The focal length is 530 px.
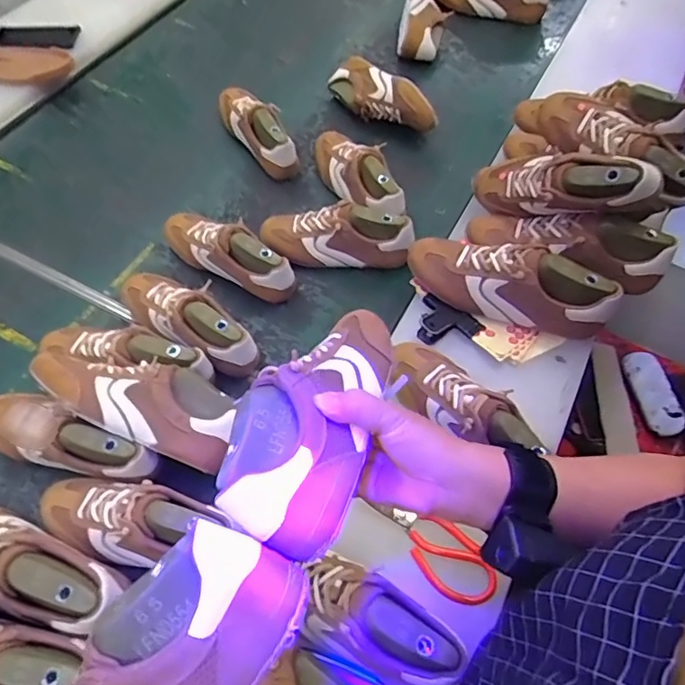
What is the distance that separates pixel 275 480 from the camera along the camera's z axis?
0.33 metres

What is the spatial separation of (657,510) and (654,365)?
795 mm

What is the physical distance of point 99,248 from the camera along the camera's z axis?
0.91m

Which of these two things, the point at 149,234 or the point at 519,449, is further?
the point at 149,234

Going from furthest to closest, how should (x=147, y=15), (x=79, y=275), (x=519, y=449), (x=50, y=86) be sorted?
(x=147, y=15) > (x=50, y=86) > (x=79, y=275) > (x=519, y=449)

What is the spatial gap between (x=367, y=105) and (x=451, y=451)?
33.15 inches

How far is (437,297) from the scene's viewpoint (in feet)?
2.41

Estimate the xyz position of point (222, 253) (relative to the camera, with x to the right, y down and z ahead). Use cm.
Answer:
(-18.0, -13.3, 79.2)

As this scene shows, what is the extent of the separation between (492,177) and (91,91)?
2.888 ft

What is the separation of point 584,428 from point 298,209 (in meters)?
0.63

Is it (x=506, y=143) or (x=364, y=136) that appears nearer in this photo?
(x=506, y=143)

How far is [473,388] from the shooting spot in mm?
604

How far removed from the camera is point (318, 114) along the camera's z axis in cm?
108.0

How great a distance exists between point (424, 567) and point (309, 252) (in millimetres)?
498

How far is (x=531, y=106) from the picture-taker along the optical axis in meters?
0.91

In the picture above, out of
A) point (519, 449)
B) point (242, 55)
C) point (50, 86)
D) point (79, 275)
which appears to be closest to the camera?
point (519, 449)

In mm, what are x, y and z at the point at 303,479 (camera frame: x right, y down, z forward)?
(-25, 87, 336)

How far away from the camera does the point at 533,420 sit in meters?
0.68

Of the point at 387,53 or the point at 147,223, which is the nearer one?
the point at 147,223

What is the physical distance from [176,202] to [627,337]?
0.88 m

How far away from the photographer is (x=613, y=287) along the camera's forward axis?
64.9 cm

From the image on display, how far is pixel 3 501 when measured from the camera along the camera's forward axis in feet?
2.16

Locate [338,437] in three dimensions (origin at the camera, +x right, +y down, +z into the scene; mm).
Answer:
(-3, 66, 367)
